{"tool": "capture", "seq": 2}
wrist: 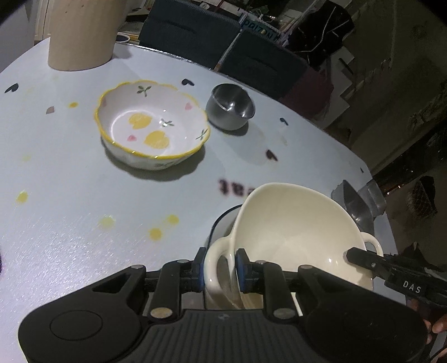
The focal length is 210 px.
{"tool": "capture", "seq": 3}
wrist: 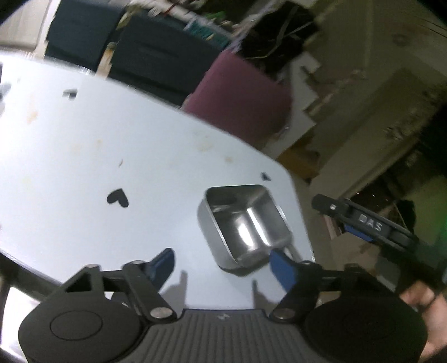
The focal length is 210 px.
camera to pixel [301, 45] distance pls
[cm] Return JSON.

{"answer_cm": 128.4}

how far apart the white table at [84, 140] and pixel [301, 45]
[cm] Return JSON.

{"answer_cm": 184.4}

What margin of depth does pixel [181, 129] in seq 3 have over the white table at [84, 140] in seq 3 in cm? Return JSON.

{"answer_cm": 14.0}

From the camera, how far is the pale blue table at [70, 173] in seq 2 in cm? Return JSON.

{"answer_cm": 19.6}

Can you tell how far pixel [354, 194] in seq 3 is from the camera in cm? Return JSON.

{"answer_cm": 217.4}

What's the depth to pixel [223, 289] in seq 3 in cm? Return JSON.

{"answer_cm": 24.8}

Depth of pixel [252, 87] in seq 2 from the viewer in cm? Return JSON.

{"answer_cm": 91.8}

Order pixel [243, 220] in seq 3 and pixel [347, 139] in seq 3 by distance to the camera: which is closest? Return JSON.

{"answer": "pixel [243, 220] in seq 3"}

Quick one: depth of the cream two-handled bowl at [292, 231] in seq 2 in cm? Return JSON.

{"answer_cm": 22.5}

